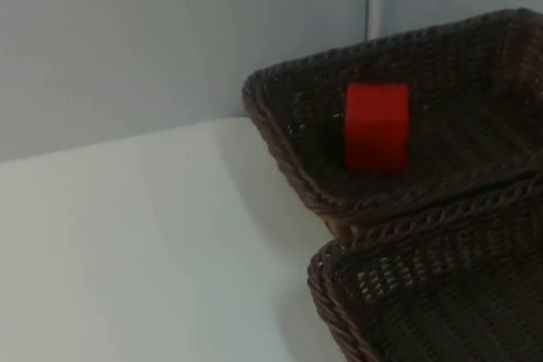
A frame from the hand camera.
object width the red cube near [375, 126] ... 5 cm.
